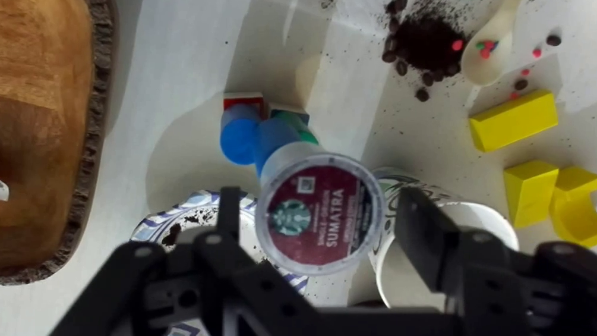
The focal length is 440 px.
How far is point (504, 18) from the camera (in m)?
0.323
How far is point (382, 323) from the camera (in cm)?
9.2
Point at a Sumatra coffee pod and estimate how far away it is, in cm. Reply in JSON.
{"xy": [320, 202], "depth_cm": 17.2}
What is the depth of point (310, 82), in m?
0.341
